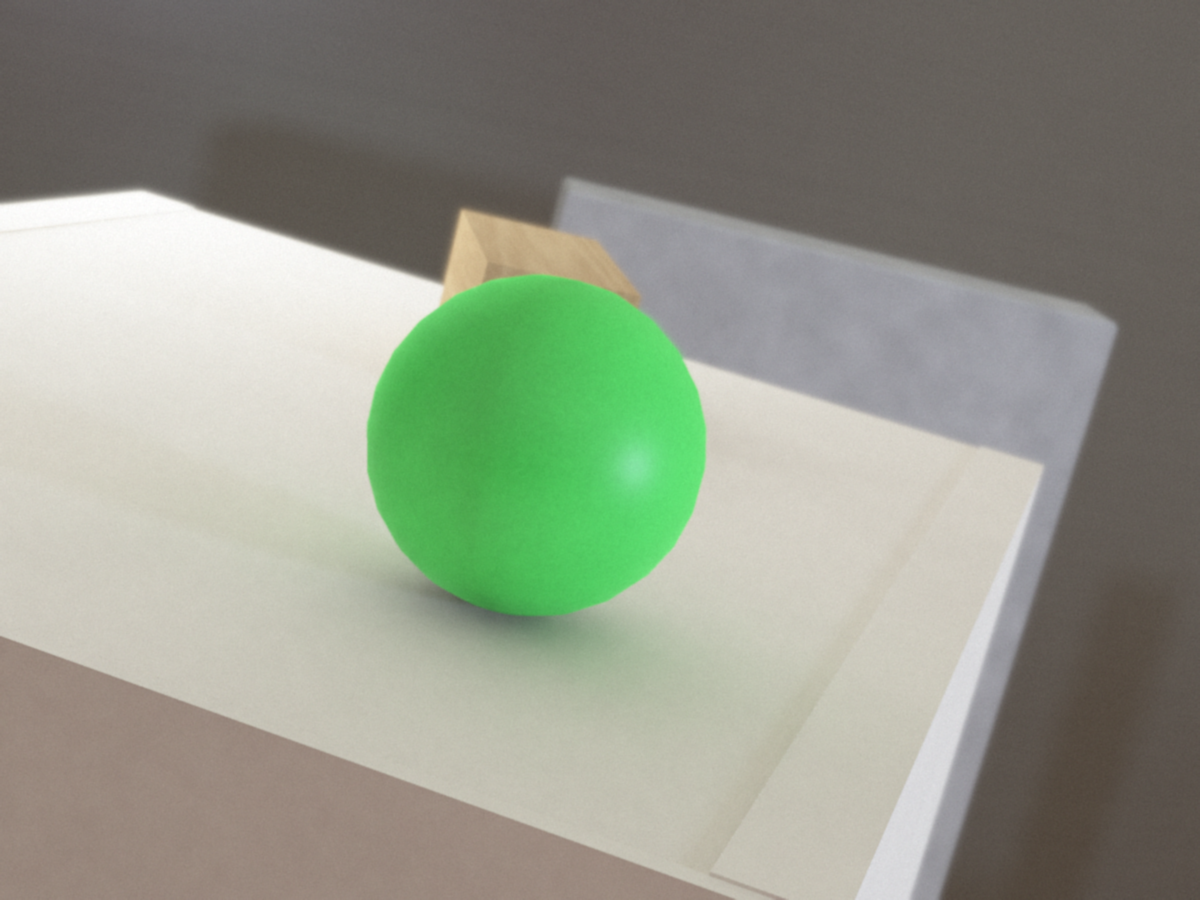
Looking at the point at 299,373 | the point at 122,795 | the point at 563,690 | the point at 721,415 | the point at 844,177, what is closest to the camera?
the point at 122,795

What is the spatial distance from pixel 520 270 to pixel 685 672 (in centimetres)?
14.0

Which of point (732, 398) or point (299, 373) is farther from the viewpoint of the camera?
point (732, 398)

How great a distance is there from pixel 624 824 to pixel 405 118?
296.9cm

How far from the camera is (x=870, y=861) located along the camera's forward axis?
25.2 centimetres

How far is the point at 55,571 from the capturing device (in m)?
0.279

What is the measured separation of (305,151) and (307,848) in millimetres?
2929

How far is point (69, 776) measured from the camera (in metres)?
0.254

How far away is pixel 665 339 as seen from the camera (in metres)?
0.300

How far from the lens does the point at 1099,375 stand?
243.9 cm

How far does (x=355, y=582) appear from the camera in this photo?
30.5 centimetres

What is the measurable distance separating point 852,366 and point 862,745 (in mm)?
2147

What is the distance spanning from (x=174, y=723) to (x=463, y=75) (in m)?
2.981

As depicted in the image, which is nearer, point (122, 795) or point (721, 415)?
point (122, 795)

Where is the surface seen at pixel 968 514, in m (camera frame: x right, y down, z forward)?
(0.076, 0.013, 0.444)

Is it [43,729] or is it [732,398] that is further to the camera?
[732,398]

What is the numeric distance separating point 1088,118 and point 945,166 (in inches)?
11.13

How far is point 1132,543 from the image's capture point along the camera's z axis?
13.000 ft

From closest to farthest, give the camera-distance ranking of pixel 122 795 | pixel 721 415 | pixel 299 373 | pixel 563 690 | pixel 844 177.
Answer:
pixel 122 795
pixel 563 690
pixel 299 373
pixel 721 415
pixel 844 177

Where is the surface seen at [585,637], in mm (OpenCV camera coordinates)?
(-2, 27, 307)

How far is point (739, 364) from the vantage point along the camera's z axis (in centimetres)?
241.1

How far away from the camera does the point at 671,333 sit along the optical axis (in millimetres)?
2398

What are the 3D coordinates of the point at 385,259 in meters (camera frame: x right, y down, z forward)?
(-0.320, -0.284, 3.210)
